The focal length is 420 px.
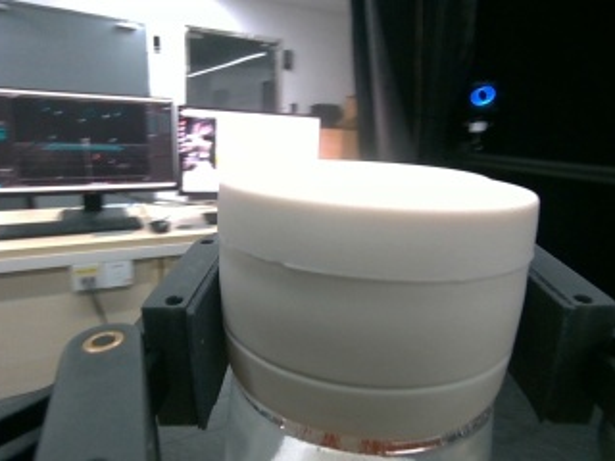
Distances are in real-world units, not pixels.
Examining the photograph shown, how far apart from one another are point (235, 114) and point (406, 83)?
69.2 centimetres

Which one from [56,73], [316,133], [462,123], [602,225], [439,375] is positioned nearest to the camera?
[439,375]

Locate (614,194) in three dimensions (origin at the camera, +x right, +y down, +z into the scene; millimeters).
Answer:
(758, -88, 1005)

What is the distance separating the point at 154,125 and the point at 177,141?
0.326 feet

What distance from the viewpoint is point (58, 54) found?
2.687 metres

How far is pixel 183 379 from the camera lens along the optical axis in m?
0.073

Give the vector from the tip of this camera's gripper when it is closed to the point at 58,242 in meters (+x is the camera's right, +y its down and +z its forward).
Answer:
(-0.739, 0.029, 1.121)

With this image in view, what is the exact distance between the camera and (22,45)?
2601 millimetres

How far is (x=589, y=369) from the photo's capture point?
6.9cm

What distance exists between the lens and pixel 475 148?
1328 millimetres

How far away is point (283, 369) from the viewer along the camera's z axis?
0.217 feet

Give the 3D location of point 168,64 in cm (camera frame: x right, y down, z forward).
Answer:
(-99.2, -118.5, 299.6)

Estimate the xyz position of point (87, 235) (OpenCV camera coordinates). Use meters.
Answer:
(-0.694, 0.015, 1.334)

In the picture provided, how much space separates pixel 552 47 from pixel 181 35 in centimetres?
261.7

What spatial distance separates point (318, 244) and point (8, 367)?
149.4 centimetres

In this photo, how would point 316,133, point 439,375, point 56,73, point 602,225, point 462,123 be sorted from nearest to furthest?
point 439,375 < point 602,225 < point 462,123 < point 316,133 < point 56,73

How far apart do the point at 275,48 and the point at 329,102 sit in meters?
0.646

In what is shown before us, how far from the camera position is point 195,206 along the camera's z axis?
1761 millimetres

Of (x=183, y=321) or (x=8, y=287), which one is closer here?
(x=183, y=321)

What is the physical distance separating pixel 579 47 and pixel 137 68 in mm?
2704

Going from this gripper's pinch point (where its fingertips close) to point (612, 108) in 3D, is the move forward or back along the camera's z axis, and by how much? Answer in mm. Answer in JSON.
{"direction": "forward", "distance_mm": 863}

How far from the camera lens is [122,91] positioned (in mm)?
2874

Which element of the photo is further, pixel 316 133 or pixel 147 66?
pixel 147 66

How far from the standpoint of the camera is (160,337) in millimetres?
71

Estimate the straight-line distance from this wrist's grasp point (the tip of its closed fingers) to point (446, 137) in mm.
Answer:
1382

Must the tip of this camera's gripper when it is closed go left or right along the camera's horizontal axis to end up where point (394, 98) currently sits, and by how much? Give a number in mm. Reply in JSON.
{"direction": "right", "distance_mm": 268}
